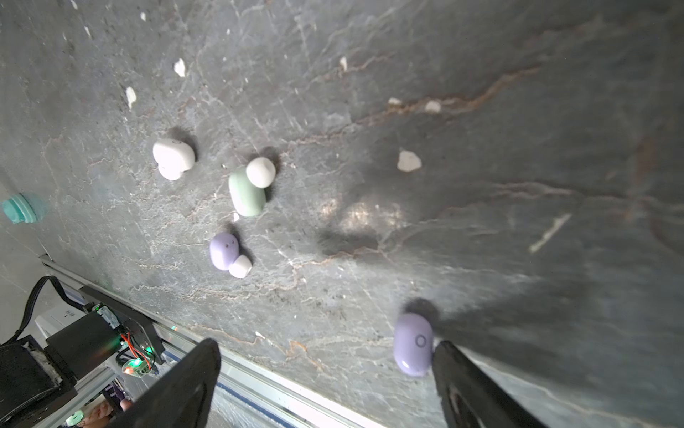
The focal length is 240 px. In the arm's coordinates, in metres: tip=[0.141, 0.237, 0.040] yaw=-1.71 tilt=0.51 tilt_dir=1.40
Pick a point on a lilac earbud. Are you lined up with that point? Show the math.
Lilac earbud: pixel (412, 344)
Where the gripper would land: (355, 299)
Gap right in the picture ≈ 0.030 m
Gap up in the picture ≈ -0.001 m
Picture right, in the arm's axes = (cos(yaw), sin(yaw)) = (cos(-1.71), sin(-1.71)) = (-0.139, -0.990)
Picture up, in the arm's axes = (-sin(yaw), cos(yaw)) = (0.990, -0.139)
Move = gap right × picture right + gap up × picture up = 0.030 × (-0.139, -0.990) + (-0.001) × (0.990, -0.139) = (-0.005, -0.030) m
Goal = tip + move = (0.141, 0.237) + (-0.005, -0.030) = (0.136, 0.207) m
Length of the move = √((-0.005)² + (-0.030)²) = 0.030 m
Lined up (within 0.02 m)? 0.030 ≥ 0.02, so no
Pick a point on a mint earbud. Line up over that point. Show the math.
Mint earbud: pixel (246, 196)
Where the gripper would land: (355, 299)
Gap right in the picture ≈ -0.048 m
Gap up in the picture ≈ 0.047 m
Picture right, in the arm's axes = (cos(yaw), sin(yaw)) = (cos(-1.71), sin(-1.71)) = (-0.139, -0.990)
Picture up, in the arm's axes = (-sin(yaw), cos(yaw)) = (0.990, -0.139)
Move = gap right × picture right + gap up × picture up = -0.048 × (-0.139, -0.990) + 0.047 × (0.990, -0.139) = (0.053, 0.041) m
Goal = tip + move = (0.141, 0.237) + (0.053, 0.041) = (0.194, 0.278) m
Length of the move = √(0.053² + 0.041²) = 0.067 m
Lined up already (within 0.02 m)? 0.067 ≥ 0.02, so no
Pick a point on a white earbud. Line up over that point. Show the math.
White earbud: pixel (173, 157)
Where the gripper would land: (355, 299)
Gap right in the picture ≈ -0.098 m
Gap up in the picture ≈ 0.057 m
Picture right, in the arm's axes = (cos(yaw), sin(yaw)) = (cos(-1.71), sin(-1.71)) = (-0.139, -0.990)
Picture up, in the arm's axes = (-sin(yaw), cos(yaw)) = (0.990, -0.139)
Move = gap right × picture right + gap up × picture up = -0.098 × (-0.139, -0.990) + 0.057 × (0.990, -0.139) = (0.070, 0.089) m
Goal = tip + move = (0.141, 0.237) + (0.070, 0.089) = (0.211, 0.326) m
Length of the move = √(0.070² + 0.089²) = 0.113 m
Lined up already (within 0.02 m)? 0.113 ≥ 0.02, so no
